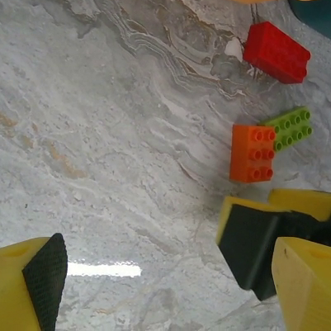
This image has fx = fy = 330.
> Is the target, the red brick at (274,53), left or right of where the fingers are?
Right.
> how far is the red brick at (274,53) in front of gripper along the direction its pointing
About 20.8 centimetres.
